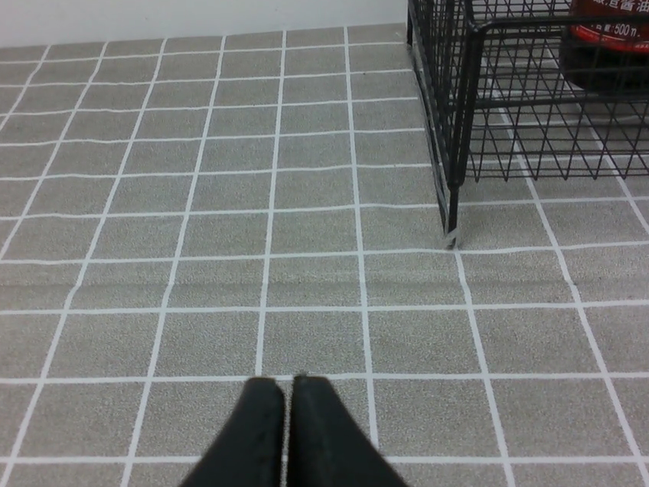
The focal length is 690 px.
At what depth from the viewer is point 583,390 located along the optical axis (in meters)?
0.287

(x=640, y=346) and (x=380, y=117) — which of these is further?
(x=380, y=117)

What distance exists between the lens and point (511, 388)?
287mm

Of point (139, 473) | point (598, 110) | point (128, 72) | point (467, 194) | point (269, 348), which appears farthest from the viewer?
point (128, 72)

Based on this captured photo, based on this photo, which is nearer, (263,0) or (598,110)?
(598,110)

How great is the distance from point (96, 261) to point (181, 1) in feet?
0.898

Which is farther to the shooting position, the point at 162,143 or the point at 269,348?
the point at 162,143

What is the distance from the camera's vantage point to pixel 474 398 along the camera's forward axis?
0.928 feet

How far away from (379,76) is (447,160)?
0.565ft

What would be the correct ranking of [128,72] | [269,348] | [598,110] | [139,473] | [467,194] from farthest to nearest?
[128,72]
[598,110]
[467,194]
[269,348]
[139,473]

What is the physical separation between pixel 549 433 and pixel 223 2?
406 mm

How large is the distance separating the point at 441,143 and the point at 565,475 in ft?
0.541

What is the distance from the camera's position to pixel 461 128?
1.008ft

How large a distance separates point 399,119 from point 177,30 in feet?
0.708

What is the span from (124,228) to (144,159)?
0.218 ft

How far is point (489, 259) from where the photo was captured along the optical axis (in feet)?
1.132

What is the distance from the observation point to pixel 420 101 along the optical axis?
461 millimetres

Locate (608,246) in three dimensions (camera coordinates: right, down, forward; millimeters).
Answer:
(139, 1, 353)

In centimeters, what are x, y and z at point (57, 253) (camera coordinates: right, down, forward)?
(-13.9, 0.5, 35.0)

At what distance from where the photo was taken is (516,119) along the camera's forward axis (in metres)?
0.437

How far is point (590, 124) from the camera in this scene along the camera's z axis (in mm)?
431

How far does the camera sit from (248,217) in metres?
0.372

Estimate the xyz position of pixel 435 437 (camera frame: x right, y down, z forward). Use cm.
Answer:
(4.3, 7.5, 26.9)
